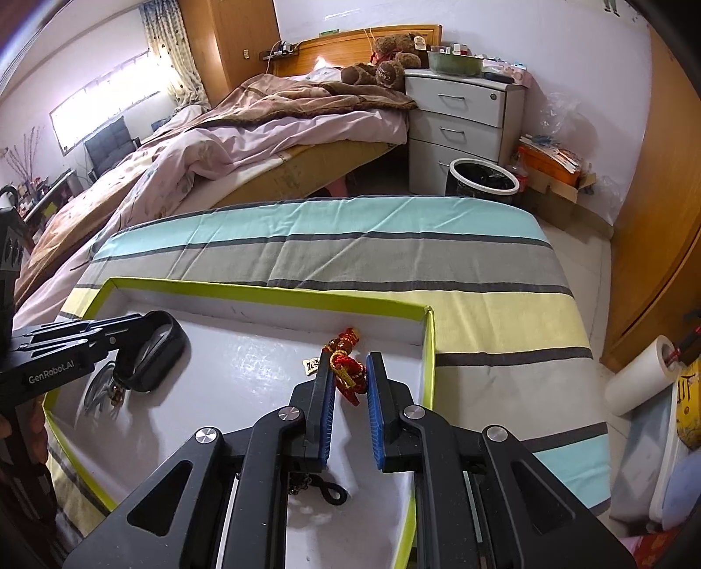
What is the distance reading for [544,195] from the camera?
872 millimetres

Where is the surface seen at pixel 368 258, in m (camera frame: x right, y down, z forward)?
(0.015, -0.026, 0.193)

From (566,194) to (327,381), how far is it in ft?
3.974

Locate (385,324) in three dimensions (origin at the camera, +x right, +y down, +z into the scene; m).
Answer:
(0.019, 0.016, 0.137)

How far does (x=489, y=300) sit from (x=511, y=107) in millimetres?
975

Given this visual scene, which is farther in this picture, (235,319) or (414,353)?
(235,319)

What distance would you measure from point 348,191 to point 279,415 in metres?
1.234

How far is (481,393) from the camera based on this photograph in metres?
0.121

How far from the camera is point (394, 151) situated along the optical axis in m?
1.074

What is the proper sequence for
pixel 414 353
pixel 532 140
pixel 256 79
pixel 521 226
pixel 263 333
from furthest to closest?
1. pixel 256 79
2. pixel 532 140
3. pixel 521 226
4. pixel 263 333
5. pixel 414 353

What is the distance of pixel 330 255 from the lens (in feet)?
0.653

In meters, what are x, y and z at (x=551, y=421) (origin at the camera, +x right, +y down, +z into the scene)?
(0.108, 0.068, 0.101)

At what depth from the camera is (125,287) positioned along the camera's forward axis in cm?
18.4

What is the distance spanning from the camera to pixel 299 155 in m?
0.723

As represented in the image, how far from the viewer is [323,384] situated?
0.090 m

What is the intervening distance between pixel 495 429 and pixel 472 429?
0.196ft

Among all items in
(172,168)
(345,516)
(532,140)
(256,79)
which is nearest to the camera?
(345,516)

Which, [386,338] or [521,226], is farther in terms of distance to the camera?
[521,226]

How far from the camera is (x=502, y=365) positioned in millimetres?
128

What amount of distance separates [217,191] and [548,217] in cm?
128.1

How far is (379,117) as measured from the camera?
0.784m

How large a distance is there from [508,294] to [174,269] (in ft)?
0.923

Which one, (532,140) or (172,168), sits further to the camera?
(532,140)
